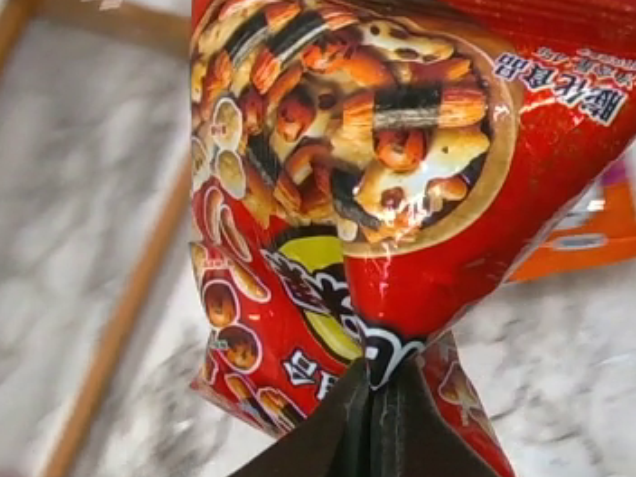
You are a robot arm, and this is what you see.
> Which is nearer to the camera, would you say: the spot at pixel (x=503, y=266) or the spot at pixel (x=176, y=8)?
spot at pixel (x=503, y=266)
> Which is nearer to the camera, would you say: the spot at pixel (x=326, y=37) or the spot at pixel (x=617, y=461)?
spot at pixel (x=326, y=37)
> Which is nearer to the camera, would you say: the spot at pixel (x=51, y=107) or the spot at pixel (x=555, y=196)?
spot at pixel (x=555, y=196)
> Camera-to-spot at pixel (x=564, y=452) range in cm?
32
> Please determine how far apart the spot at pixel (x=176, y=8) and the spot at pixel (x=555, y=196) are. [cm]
40
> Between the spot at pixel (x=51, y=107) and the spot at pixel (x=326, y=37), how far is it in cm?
39
